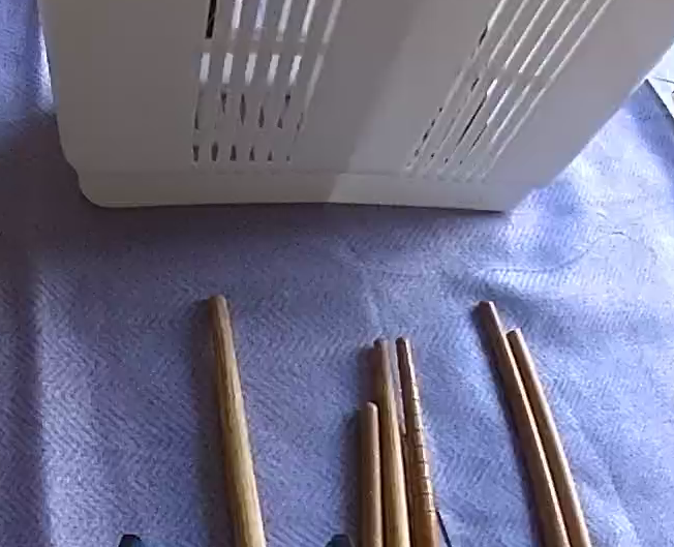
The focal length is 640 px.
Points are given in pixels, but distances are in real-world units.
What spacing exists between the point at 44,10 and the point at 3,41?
0.101 metres

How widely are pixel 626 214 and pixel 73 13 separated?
188mm

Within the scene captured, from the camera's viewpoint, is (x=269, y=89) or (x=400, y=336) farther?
(x=400, y=336)

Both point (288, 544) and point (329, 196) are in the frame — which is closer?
point (288, 544)

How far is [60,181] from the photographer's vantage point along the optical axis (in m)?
0.157

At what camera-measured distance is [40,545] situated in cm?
11.2

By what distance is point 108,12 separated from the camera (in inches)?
4.00

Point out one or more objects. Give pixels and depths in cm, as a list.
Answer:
- single chopstick (241, 465): 12.9 cm

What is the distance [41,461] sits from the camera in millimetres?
121

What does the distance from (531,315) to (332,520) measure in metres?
0.083

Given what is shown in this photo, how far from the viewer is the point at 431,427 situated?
5.94 inches

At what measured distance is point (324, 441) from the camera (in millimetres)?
142

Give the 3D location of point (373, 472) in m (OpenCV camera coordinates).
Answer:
(0.009, 0.044, 0.137)

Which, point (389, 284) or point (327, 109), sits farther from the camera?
point (389, 284)

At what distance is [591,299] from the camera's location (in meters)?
0.185

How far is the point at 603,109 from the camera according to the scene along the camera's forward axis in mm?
146

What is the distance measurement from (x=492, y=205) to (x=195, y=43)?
0.104 metres

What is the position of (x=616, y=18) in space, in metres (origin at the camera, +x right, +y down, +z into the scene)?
(0.059, -0.055, 0.117)
